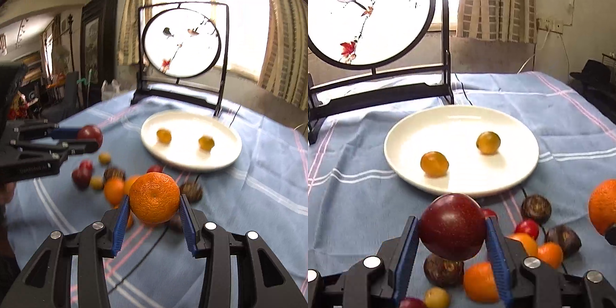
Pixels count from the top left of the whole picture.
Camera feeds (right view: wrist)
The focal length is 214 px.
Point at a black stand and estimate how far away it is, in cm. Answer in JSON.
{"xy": [366, 11], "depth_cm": 33.2}
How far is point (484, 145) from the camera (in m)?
0.344
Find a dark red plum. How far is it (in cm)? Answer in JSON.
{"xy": [453, 227], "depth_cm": 10.6}
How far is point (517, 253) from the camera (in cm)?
8.8
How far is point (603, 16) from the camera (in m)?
0.920
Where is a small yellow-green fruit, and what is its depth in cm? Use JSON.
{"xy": [437, 299], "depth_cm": 17.3}
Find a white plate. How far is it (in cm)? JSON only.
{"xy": [517, 136], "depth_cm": 38.4}
